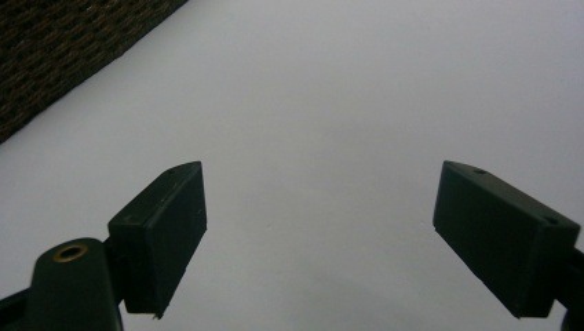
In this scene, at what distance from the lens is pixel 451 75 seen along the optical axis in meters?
0.247

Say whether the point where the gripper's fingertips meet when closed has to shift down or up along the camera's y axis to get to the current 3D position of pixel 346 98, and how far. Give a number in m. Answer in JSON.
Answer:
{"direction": "up", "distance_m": 0.062}

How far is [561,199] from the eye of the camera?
6.93 inches

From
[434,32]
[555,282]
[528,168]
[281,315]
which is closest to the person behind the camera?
[555,282]

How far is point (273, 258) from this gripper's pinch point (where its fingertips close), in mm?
90

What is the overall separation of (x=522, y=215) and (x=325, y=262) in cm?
12.4

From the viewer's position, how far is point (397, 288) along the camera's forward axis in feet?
0.535

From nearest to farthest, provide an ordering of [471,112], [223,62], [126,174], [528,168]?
[528,168] → [471,112] → [126,174] → [223,62]

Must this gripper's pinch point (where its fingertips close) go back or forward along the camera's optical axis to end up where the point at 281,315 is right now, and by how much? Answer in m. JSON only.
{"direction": "forward", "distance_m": 0.053}

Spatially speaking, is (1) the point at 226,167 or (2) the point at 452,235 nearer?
(2) the point at 452,235

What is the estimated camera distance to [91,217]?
0.227 meters

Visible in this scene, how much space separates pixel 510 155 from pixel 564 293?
162mm

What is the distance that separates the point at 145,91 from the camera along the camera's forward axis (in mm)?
306

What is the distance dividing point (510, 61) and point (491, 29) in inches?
1.78

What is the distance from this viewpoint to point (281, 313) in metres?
0.166

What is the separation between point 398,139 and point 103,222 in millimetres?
227

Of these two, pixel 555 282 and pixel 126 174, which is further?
pixel 126 174

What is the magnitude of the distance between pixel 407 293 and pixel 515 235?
106 mm

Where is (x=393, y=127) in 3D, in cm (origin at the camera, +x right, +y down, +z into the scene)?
(7.7, -2.8, 22.6)

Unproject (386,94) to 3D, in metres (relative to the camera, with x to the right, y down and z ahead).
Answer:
(0.078, -0.058, 0.247)

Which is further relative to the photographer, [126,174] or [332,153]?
[126,174]

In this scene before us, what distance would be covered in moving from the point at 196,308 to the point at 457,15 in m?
0.335

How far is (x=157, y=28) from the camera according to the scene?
0.377m

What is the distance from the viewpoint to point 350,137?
0.228 metres

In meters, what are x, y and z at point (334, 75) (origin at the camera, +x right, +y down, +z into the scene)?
(0.038, -0.081, 0.270)

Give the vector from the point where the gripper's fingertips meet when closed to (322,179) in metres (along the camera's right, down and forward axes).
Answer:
(0.013, 0.004, 0.098)

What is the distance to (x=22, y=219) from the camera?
0.778 feet
